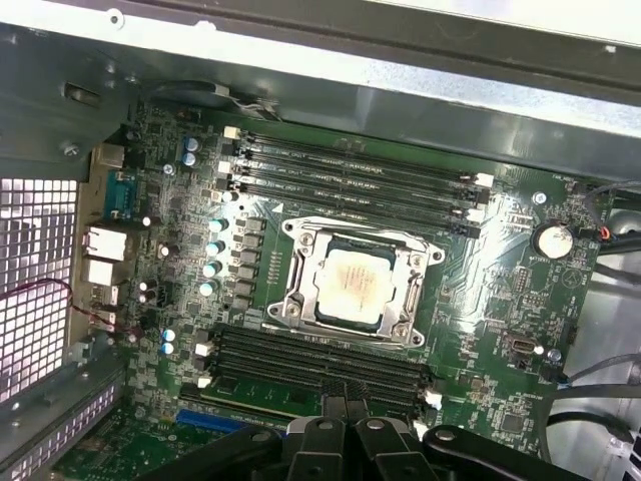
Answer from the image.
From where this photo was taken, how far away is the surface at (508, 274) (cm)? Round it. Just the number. 25
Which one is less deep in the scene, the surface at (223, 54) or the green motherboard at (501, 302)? surface at (223, 54)
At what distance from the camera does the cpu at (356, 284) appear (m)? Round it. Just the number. 0.25
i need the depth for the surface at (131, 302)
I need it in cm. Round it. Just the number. 27
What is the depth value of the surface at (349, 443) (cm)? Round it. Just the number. 11
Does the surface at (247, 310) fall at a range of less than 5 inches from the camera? No
